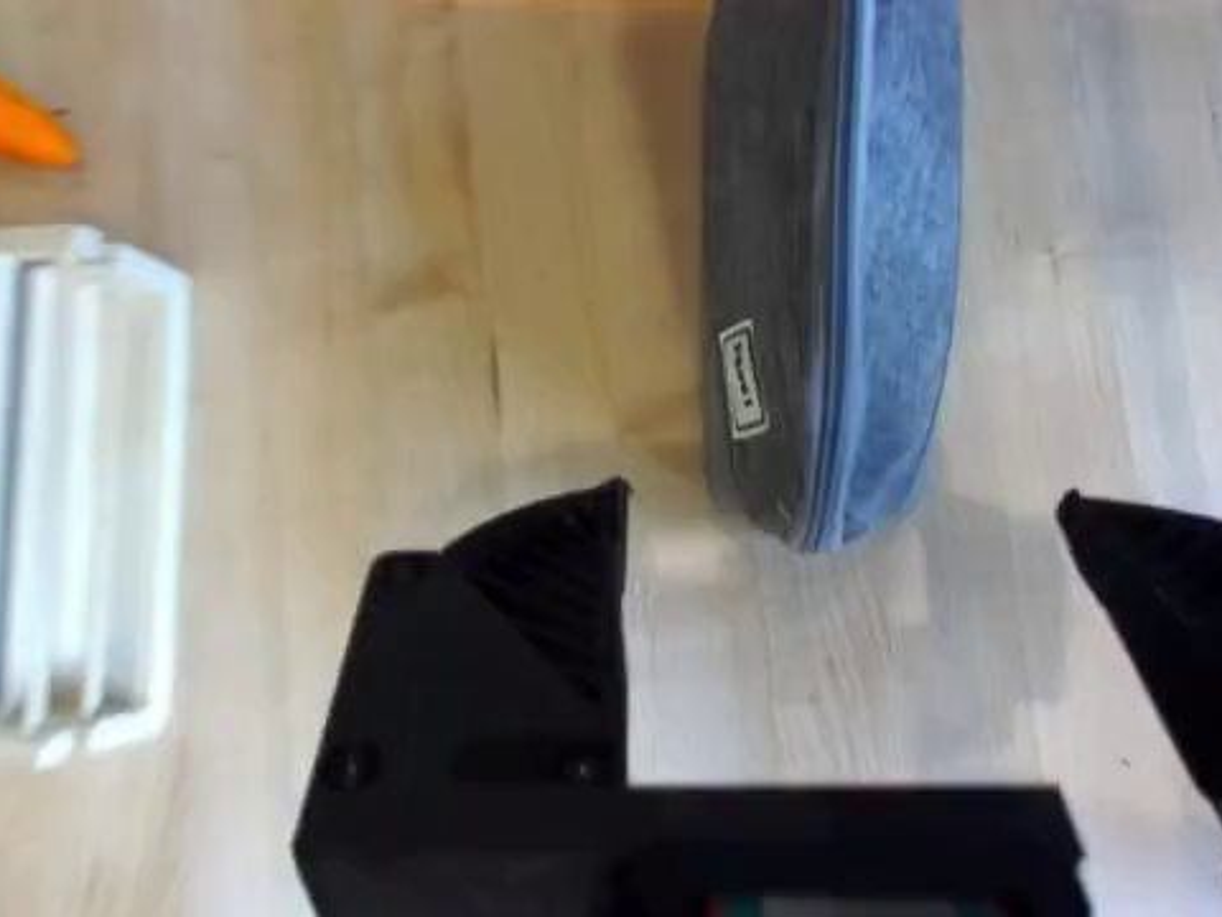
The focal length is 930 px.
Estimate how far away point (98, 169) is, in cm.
38.7
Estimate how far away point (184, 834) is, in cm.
36.3
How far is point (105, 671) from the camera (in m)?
0.355
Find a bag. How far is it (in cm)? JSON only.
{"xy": [836, 77], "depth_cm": 22.7}
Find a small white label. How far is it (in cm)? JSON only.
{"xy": [747, 408], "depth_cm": 27.9}
